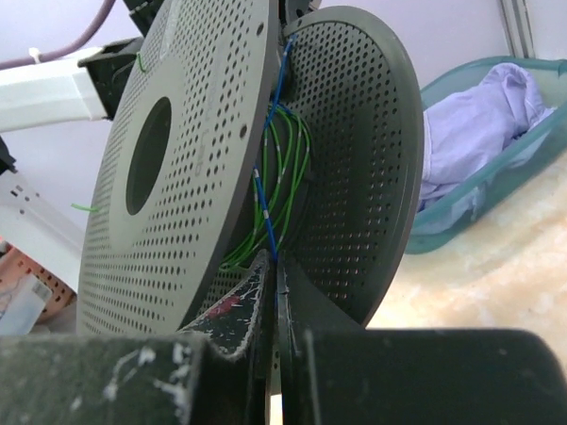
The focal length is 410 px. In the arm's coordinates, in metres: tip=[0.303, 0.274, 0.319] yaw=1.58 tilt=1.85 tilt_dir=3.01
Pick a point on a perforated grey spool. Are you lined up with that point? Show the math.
Perforated grey spool: at (172, 182)
Spot straight below the gripper: (279, 257)
Error right in the picture: about -0.022 m
Error up in the picture: about 0.009 m
Picture right, in the arm's axes = (cos(yaw), sin(yaw)) = (cos(1.58), sin(1.58)) = (-0.009, 1.000)
Picture up, in the arm's axes = (-sin(yaw), cos(yaw)) = (-1.000, -0.009)
Move = error right * picture right + error up * picture up = -0.022 * (-0.009, 1.000) + 0.009 * (-1.000, -0.009) = (-0.009, -0.022) m
Goal = tip + move = (0.303, 0.274) + (-0.009, -0.022) = (0.294, 0.252) m
Length of the move = sqrt((-0.009)^2 + (-0.022)^2) = 0.024 m
Lined up (within 0.02 m)? 0.024 >= 0.02, so no
